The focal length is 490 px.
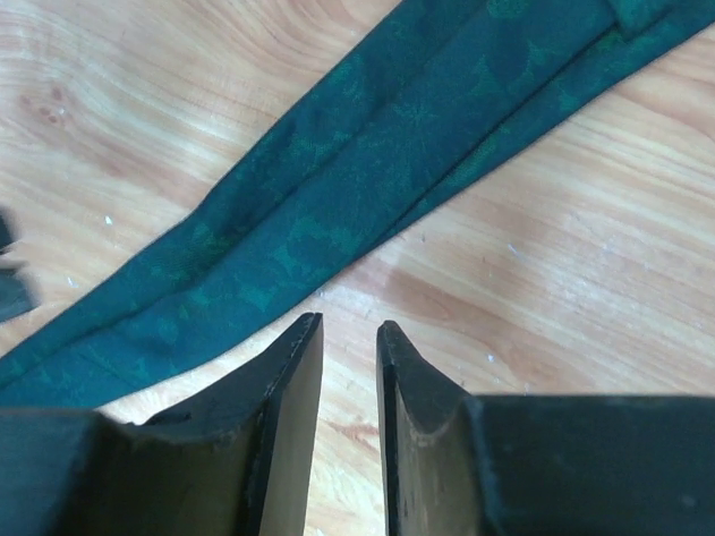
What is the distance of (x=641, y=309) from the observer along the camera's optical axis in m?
0.157

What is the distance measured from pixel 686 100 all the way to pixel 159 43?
0.188 metres

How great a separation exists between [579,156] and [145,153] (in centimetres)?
16.8

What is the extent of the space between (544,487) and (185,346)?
0.628ft

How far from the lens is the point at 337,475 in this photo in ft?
0.679

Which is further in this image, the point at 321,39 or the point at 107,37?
the point at 107,37

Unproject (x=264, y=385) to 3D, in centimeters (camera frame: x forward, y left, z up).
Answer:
(9.0, 1.7, -2.2)

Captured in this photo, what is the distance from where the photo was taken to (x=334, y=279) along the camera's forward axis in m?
0.189

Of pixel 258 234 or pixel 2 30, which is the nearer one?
pixel 258 234

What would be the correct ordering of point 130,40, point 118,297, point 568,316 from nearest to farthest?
point 568,316 < point 130,40 < point 118,297

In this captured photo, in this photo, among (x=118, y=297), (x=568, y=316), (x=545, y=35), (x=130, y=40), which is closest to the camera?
(x=545, y=35)

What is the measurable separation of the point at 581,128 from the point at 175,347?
0.572 ft

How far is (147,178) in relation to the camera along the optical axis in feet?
0.678

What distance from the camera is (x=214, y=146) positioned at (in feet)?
0.636

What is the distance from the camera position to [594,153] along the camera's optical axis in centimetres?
15.3

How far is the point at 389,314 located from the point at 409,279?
0.016m

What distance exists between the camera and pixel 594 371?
0.166m

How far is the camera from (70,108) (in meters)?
0.212

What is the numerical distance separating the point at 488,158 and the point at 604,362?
0.263ft

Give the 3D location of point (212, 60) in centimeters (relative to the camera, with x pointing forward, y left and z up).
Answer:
(18.7, 5.6, 8.0)

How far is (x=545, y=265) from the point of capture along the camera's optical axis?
0.164 m

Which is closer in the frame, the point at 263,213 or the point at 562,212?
the point at 562,212

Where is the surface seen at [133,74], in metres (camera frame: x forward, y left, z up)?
(0.199, 0.092, 0.079)
